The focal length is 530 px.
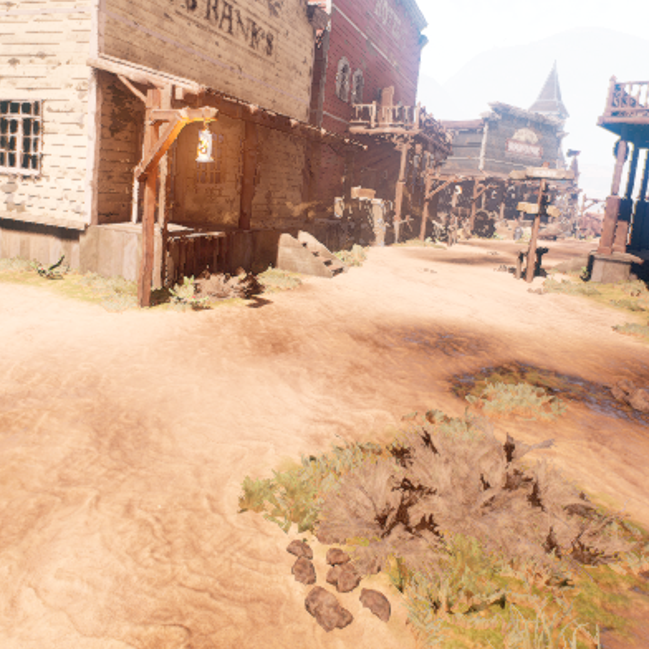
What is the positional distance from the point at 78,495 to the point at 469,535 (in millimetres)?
2515

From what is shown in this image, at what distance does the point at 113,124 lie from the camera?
999 centimetres

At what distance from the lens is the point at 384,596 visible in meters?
2.98

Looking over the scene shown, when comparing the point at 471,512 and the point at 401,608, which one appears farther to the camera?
the point at 471,512

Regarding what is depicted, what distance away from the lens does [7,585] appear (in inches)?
114

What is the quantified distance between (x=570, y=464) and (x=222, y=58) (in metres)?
12.3

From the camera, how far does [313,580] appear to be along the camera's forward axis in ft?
10.1

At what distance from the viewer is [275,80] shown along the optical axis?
15.6 m

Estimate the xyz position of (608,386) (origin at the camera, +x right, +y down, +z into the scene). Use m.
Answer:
(3.57, 0.73, 6.93)

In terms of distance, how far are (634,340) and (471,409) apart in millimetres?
5565

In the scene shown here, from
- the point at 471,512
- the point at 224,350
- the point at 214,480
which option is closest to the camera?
the point at 471,512

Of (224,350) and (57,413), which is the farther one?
(224,350)

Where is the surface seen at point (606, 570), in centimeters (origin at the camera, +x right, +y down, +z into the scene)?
(169, 144, 345)

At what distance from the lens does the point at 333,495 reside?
348 cm

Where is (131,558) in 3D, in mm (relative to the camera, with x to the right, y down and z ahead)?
(-1091, 1292, 3173)

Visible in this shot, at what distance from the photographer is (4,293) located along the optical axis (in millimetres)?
8442

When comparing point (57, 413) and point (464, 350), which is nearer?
point (57, 413)

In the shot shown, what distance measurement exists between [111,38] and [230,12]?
453 cm

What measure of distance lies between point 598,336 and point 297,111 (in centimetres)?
1225

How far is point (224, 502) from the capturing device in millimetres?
3788

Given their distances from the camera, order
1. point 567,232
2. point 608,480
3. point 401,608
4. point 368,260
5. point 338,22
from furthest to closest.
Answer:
1. point 567,232
2. point 338,22
3. point 368,260
4. point 608,480
5. point 401,608

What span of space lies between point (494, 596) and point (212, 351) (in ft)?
14.9

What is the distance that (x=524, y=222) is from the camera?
122 ft
